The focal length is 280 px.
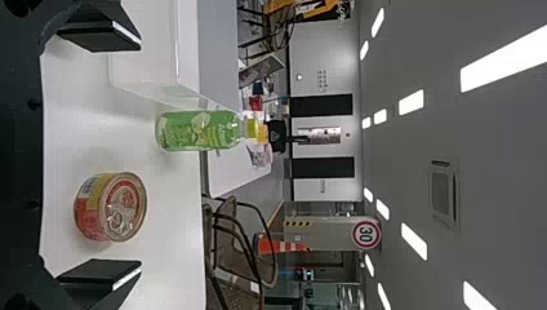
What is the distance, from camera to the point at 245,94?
1378 millimetres

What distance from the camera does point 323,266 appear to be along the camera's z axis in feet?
23.578

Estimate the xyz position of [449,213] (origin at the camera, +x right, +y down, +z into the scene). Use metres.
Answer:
(1.996, 0.694, 3.222)

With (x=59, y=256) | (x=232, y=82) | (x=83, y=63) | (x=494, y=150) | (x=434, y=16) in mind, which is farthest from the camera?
(x=434, y=16)

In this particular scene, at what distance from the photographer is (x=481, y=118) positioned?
2677 millimetres

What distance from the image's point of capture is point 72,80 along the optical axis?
281mm

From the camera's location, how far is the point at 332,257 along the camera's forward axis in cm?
714.5

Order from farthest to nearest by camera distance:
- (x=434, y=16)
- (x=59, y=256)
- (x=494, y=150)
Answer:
(x=434, y=16) > (x=494, y=150) > (x=59, y=256)

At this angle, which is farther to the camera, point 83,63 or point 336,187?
point 336,187

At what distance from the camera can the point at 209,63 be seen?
58.1 cm

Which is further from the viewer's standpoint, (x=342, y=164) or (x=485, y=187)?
(x=342, y=164)

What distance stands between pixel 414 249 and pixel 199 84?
4.440 m

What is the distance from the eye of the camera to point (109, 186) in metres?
0.286

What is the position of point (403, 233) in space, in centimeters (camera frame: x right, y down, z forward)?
(205.3, 129.3, 454.9)

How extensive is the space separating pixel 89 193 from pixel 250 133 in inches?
8.71

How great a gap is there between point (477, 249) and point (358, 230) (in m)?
1.658

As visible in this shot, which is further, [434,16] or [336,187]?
[336,187]

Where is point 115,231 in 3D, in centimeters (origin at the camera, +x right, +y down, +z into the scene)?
(-17.1, 8.2, 29.3)

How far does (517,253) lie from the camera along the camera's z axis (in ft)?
7.185

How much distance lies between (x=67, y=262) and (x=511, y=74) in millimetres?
3068

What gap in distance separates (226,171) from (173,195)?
591 mm

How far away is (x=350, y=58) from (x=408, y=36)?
9.639 ft

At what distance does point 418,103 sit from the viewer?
4107mm
